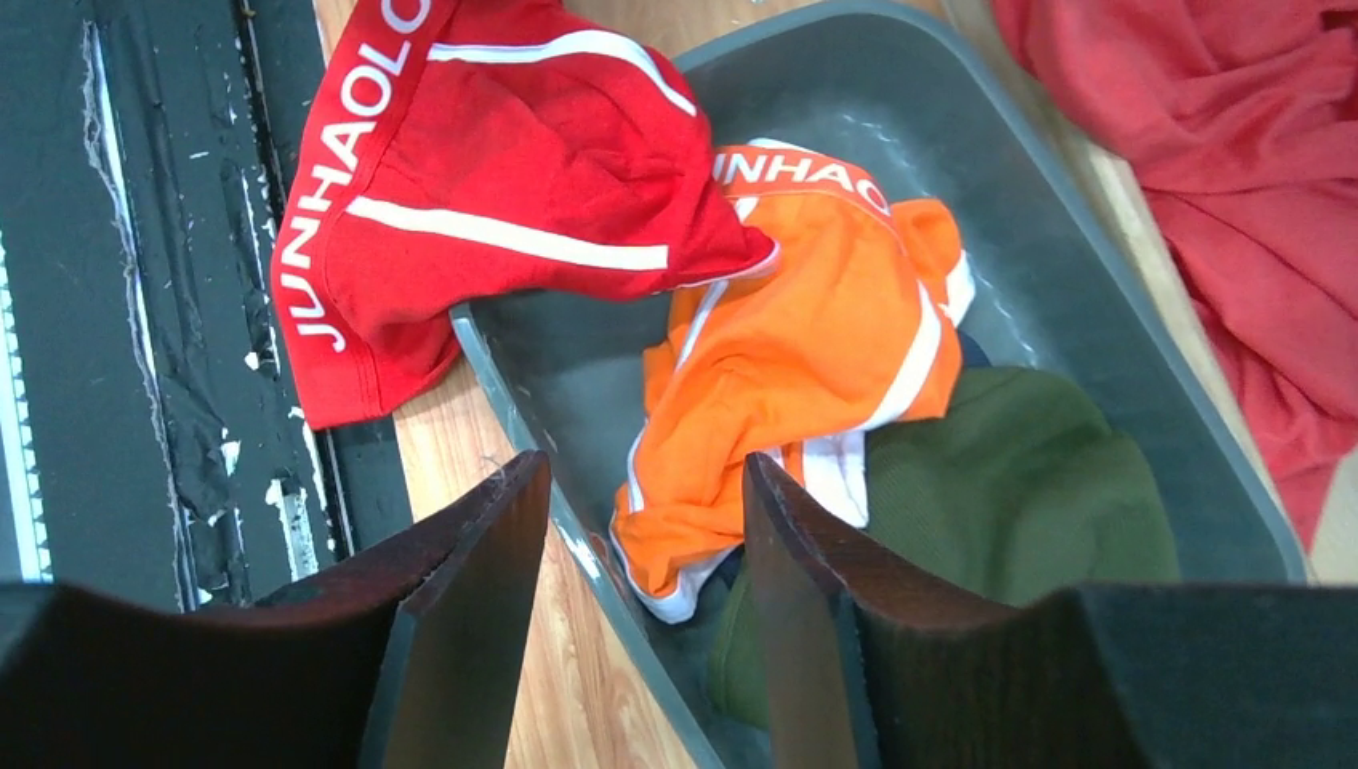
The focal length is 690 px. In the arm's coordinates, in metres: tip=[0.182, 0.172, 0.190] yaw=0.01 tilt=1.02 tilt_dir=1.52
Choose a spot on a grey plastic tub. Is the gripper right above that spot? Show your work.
Grey plastic tub: pixel (846, 79)
Going straight down, the gripper lands at: (624, 477)
Gap right in the image ≈ 0.105 m
Gap up in the image ≈ 0.190 m
Image right, in the arm's axes = (cos(yaw), sin(yaw)) = (cos(0.01), sin(0.01)) = (1.000, 0.010)
Image up, in the arm's axes = (-sin(yaw), cos(yaw)) = (-0.010, 1.000)
Move = gap right × image right + gap up × image up = 0.105 × (1.000, 0.010) + 0.190 × (-0.010, 1.000) = (0.103, 0.191) m
Goal = tip + move = (0.182, 0.172) + (0.103, 0.191) = (0.285, 0.363) m
Length of the move = √(0.103² + 0.191²) = 0.217 m
Lined up (within 0.02 m)? 0.217 ≥ 0.02, so no
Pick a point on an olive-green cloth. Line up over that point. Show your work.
Olive-green cloth: pixel (1016, 505)
Going straight down, the gripper lands at: (624, 477)
Gap right in the image ≈ 0.158 m
Gap up in the image ≈ -0.013 m
Image right, in the arm's axes = (cos(yaw), sin(yaw)) = (cos(0.01), sin(0.01)) = (1.000, 0.010)
Image up, in the arm's axes = (-sin(yaw), cos(yaw)) = (-0.010, 1.000)
Move = gap right × image right + gap up × image up = 0.158 × (1.000, 0.010) + (-0.013) × (-0.010, 1.000) = (0.158, -0.011) m
Goal = tip + move = (0.182, 0.172) + (0.158, -0.011) = (0.340, 0.161) m
Length of the move = √(0.158² + (-0.011)²) = 0.158 m
Lined up before the move (within 0.02 m)? 0.158 ≥ 0.02, so no
